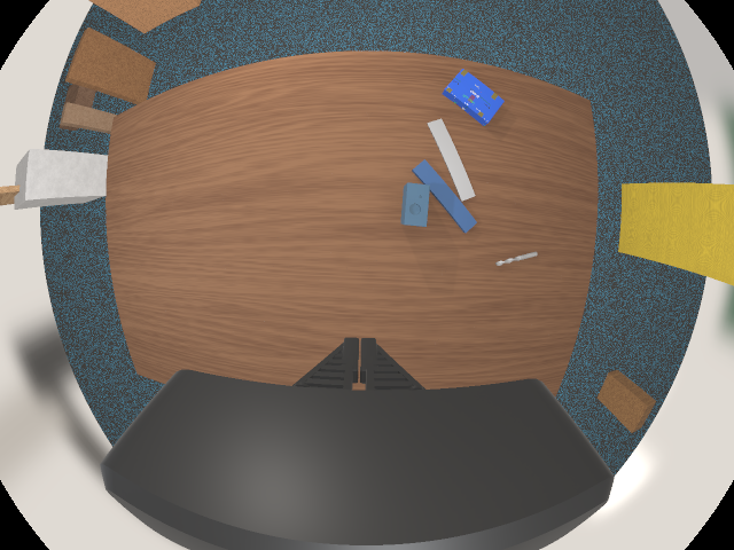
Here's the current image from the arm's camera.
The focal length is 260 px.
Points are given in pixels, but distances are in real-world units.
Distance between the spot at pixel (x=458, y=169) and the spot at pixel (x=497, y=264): 0.204 m
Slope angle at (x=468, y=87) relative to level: 0°
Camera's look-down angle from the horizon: 77°
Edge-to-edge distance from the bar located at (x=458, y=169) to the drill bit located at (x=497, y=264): 0.141 m
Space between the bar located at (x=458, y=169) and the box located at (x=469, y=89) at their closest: 0.050 m
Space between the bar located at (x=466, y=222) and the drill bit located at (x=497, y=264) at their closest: 0.093 m
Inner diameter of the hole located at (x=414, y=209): 0.019 m
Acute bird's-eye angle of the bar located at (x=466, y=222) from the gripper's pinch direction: 46°
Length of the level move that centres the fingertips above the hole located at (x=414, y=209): 0.104 m
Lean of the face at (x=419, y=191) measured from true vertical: 89°
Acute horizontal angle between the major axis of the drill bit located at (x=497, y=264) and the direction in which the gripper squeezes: 16°
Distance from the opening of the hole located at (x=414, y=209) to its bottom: 0.006 m
